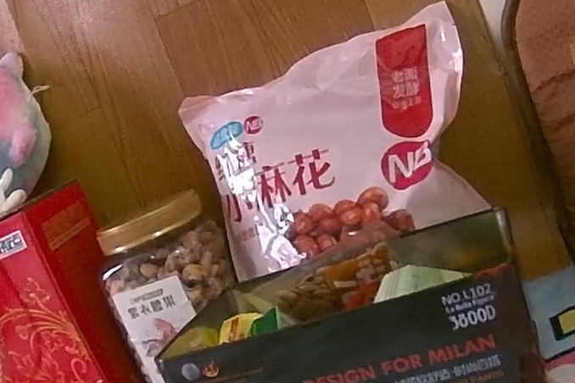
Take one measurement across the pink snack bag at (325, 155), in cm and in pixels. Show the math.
Physical size ≈ 19.6 cm
Edges: (220, 194), (457, 107)
Apparent size = √((457 − 220)² + (194 − 107)²) = 252 px
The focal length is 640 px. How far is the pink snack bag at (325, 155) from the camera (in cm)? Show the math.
Depth = focal length × physical size ÷ apparent size = 640 × 19.6 ÷ 252 = 49.8 cm
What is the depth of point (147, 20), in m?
0.509
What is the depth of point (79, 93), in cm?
54.4
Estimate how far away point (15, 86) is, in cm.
49.5
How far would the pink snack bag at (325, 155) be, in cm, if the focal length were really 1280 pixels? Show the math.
Depth = focal length × physical size ÷ apparent size = 1280 × 19.6 ÷ 252 = 99.6 cm
